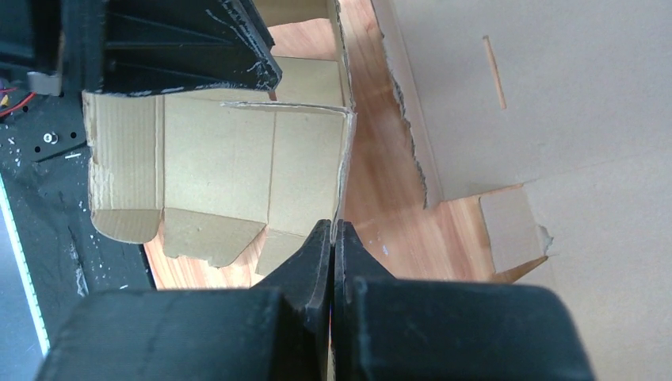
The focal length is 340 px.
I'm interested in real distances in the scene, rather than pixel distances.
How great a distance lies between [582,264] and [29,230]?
0.487 m

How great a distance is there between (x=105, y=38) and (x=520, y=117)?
0.271 meters

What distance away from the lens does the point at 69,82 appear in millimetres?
114

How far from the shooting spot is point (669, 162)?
9.85 inches

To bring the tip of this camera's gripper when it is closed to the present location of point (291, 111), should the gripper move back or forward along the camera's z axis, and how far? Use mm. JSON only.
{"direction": "forward", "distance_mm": 120}

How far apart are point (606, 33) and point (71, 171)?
1.541 ft

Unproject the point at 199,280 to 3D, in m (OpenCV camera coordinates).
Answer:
(-0.120, 0.083, 0.307)

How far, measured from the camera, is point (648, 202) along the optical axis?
252 mm

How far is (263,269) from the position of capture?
290 mm

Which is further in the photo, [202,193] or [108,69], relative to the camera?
[202,193]

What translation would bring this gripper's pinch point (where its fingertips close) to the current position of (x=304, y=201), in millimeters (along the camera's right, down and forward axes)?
(-17, -7, 132)

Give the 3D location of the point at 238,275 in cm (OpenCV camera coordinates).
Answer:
(-8.3, 7.7, 30.1)

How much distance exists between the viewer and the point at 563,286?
26.1cm

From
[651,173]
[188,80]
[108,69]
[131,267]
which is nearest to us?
[108,69]

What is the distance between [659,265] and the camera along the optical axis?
25.1 cm

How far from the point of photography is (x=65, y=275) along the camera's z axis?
31.8 cm

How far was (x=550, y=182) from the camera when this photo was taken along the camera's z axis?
0.861ft

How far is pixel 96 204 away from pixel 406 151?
10.03 inches

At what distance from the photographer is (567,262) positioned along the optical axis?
260 millimetres

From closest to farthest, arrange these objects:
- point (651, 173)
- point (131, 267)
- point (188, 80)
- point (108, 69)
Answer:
point (108, 69), point (188, 80), point (651, 173), point (131, 267)

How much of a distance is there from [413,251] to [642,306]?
0.172m

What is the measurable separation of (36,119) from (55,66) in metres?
0.282

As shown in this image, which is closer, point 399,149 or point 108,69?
point 108,69

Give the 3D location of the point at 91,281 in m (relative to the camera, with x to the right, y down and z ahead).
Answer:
(-0.226, 0.087, 0.316)

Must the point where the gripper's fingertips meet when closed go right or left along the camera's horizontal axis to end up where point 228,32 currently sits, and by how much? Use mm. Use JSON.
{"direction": "left", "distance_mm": 36}

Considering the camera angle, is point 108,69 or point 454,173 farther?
point 454,173

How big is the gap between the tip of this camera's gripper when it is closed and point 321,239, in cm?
3.2
